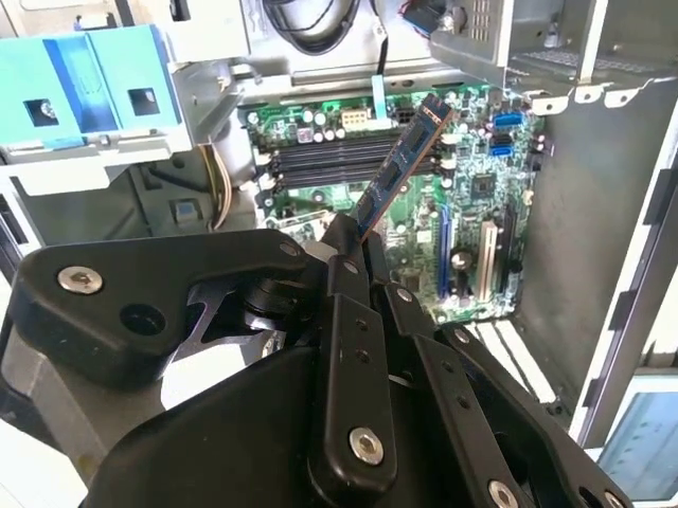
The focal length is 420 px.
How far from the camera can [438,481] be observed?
6.9cm

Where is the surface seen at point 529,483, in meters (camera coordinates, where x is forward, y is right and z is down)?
(0.084, 0.039, 0.047)

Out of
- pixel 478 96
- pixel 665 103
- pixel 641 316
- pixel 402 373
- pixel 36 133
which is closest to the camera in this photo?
pixel 402 373

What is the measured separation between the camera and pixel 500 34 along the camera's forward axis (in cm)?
19.8

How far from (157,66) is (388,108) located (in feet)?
0.66

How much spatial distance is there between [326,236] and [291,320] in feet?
0.14

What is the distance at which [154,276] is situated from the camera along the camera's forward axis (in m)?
0.08

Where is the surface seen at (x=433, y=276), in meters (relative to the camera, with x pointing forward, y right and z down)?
(0.422, 0.096, 0.024)

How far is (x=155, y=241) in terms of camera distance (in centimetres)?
8.6

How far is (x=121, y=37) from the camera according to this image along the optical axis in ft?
0.53

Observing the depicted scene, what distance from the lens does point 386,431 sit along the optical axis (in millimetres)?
67

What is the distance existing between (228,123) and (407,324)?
0.28 metres

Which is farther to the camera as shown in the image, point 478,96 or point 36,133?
point 478,96

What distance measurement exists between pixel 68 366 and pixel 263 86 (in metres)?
0.30

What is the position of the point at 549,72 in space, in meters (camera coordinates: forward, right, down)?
(0.232, 0.118, -0.101)

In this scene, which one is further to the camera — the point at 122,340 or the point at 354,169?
the point at 354,169

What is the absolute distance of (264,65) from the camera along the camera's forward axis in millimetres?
325

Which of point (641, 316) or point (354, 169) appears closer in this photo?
point (641, 316)

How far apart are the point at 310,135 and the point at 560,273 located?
0.24 m

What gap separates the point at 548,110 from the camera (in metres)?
0.20

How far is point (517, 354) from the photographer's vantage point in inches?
16.28

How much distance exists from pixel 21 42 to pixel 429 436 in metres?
0.20

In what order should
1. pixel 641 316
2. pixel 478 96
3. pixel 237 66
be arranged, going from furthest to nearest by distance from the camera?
pixel 478 96
pixel 237 66
pixel 641 316
